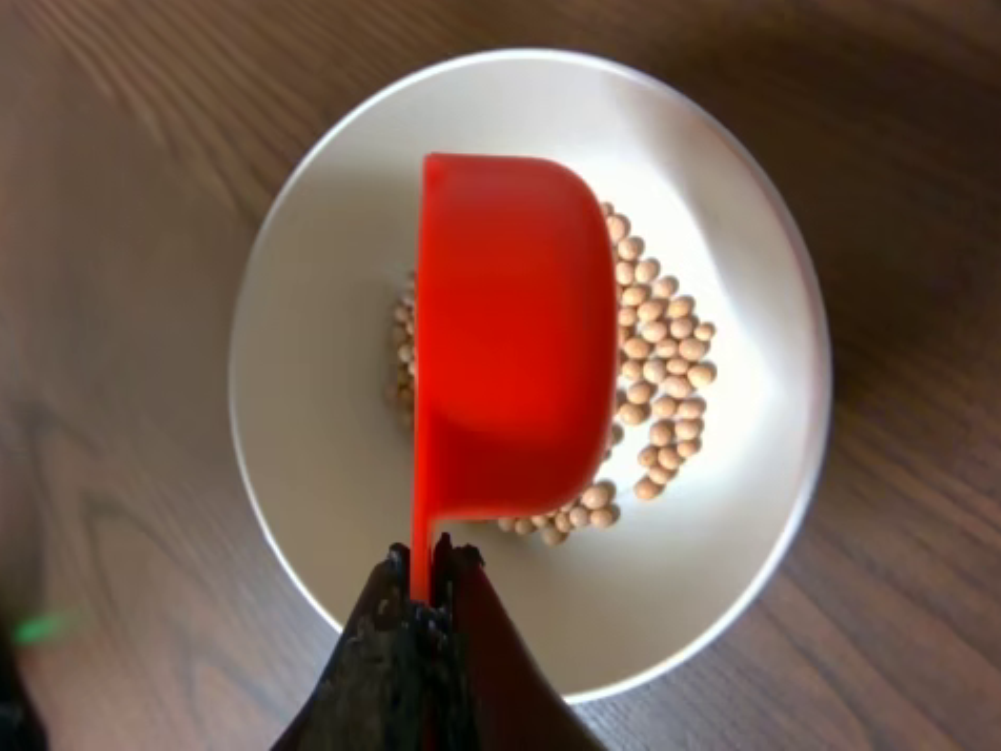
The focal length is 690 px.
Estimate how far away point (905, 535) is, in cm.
21.1
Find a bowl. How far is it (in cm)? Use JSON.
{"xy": [627, 596], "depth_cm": 18.7}
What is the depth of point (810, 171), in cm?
22.5
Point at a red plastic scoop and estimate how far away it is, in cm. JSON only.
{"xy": [514, 339], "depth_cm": 9.2}
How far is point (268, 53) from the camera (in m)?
0.355
